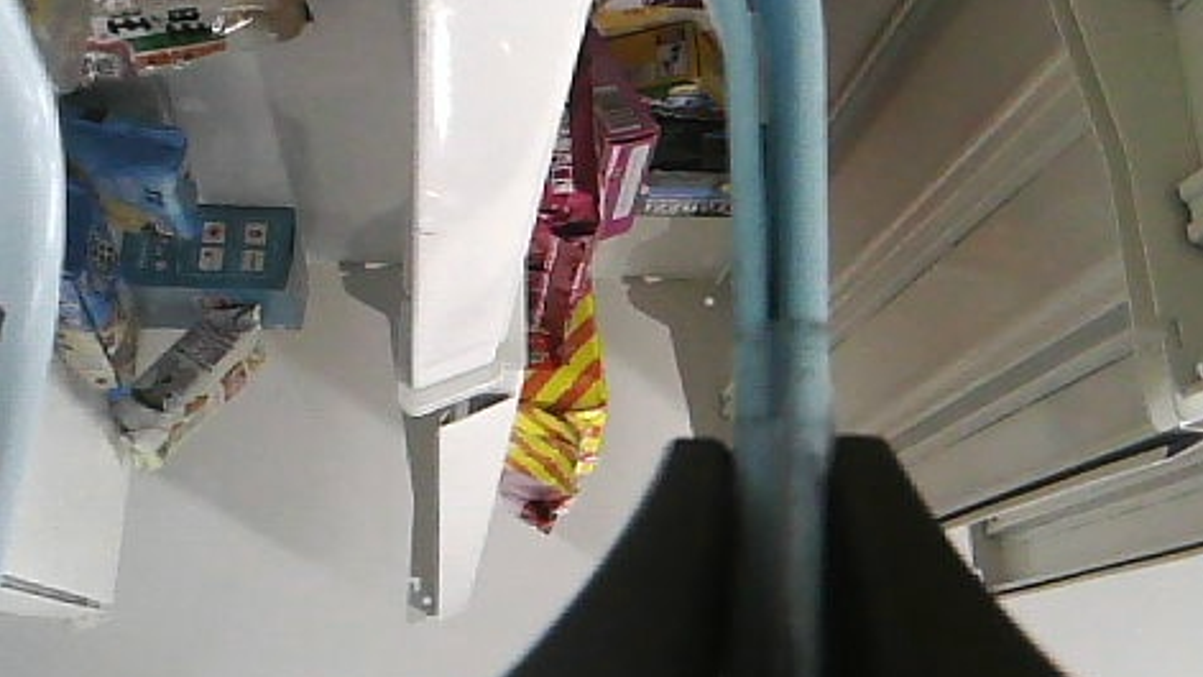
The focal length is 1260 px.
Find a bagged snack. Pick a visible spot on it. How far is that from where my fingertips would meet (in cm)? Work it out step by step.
Where the fingertips would meet: at (788, 534), depth ~ 12.0 cm
Bagged snack: at (210, 364), depth ~ 111.9 cm
Forward = object depth - fingertip depth = 111.9 - 12.0 = 99.9 cm
Right of the fingertips ~ -50.7 cm
Down from the fingertips ~ 9.6 cm
Total distance = sqrt(forward**2 + right**2 + down**2) = sqrt(99.9**2 + (-50.7)**2 + 9.6**2) = 112.4 cm
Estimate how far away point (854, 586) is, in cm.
9.6
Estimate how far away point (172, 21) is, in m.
0.74
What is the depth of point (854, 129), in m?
0.93
